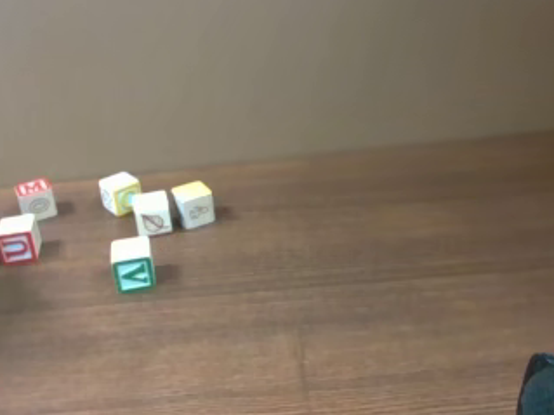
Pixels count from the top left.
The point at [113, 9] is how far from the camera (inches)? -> 21.3 inches
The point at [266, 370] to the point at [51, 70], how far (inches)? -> 15.3 inches
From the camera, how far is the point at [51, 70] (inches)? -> 22.1 inches
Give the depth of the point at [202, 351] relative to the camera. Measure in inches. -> 14.7 inches
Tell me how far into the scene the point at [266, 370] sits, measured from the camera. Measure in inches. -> 14.1 inches
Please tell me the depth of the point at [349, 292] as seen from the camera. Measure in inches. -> 16.7 inches
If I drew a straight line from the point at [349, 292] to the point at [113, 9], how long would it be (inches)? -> 14.0 inches
